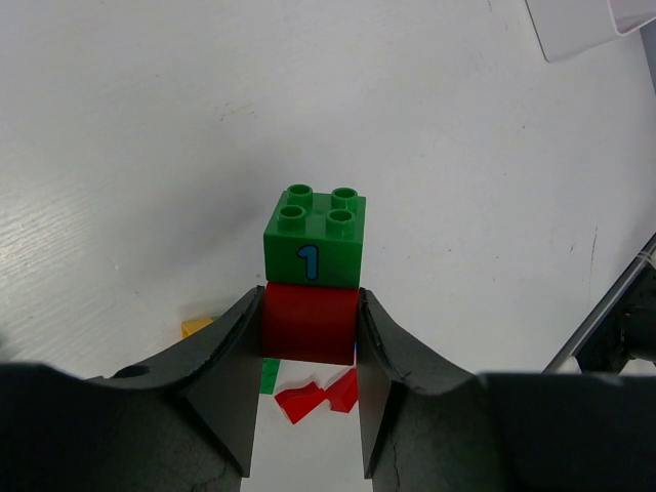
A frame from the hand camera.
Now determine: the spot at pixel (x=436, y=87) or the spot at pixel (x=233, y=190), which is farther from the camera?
The spot at pixel (x=436, y=87).

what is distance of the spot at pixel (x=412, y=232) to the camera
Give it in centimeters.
34.8 cm.

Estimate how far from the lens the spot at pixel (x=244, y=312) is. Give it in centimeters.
11.5 cm.

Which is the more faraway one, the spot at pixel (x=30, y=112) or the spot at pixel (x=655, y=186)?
The spot at pixel (x=655, y=186).

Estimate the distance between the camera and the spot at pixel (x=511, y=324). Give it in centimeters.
41.6 cm.

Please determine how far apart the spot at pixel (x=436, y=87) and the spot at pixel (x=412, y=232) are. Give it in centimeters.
13.1 cm.

